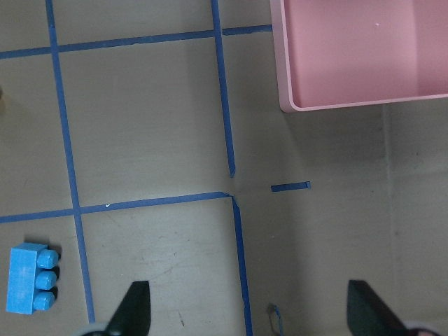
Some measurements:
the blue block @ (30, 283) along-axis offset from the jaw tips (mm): 290
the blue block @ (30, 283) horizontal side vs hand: left
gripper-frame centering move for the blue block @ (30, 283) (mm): 297 to the left; 141 down
